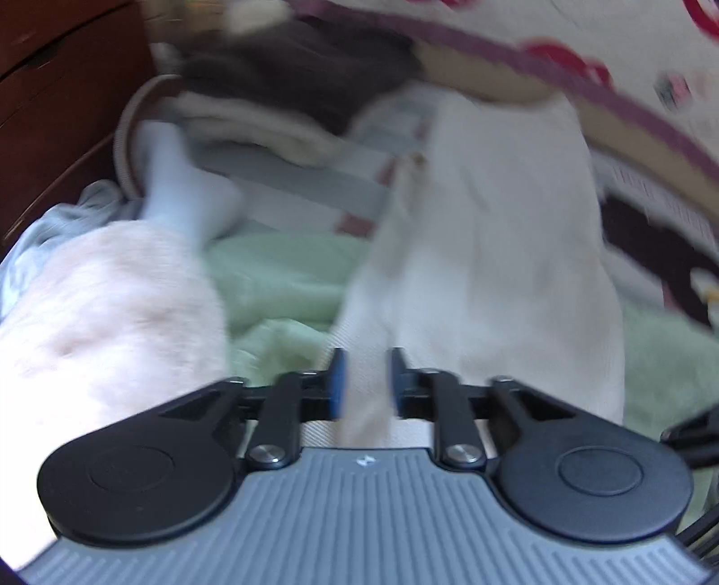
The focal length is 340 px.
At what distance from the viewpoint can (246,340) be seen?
25.7 cm

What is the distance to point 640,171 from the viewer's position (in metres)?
0.46

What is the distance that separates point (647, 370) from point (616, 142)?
1.531 ft

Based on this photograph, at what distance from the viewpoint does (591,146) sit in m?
0.50

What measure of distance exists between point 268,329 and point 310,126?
238 mm

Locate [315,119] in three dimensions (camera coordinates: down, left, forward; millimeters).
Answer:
(-195, 55, 338)

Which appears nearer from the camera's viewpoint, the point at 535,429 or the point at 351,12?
the point at 535,429

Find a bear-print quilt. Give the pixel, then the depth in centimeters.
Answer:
[584,67], 39.3 centimeters

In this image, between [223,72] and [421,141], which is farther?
[421,141]

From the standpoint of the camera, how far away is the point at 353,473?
0.198 feet

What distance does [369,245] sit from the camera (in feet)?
1.05

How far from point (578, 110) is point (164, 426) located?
0.71 metres

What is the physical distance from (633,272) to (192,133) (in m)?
0.67

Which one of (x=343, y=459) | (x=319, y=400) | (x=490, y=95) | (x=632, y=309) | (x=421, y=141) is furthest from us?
(x=490, y=95)

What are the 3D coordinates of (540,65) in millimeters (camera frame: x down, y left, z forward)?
(-413, -321, 442)

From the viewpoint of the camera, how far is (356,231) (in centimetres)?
35.0

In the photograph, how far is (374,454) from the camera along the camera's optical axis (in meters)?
0.07

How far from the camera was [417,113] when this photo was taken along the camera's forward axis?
0.49 meters
